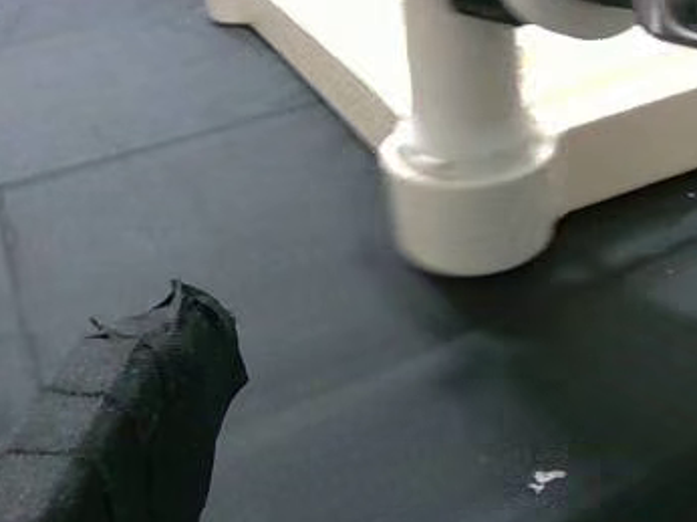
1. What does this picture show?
A slightly blurry close view of a dark grey surface, with a whitish cylindrical part joined to a pale base at the top right and a black-wrapped finger at the lower left.
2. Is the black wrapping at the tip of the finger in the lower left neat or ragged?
It is ragged, with loose bits sticking up at the tip.
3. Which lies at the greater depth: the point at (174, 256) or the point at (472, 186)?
The point at (174, 256).
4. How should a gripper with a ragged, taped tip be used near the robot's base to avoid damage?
Move it slowly and keep the tip clear of the base so that the loose tape doesn't snag.
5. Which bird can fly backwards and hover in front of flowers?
The hummingbird can do both.
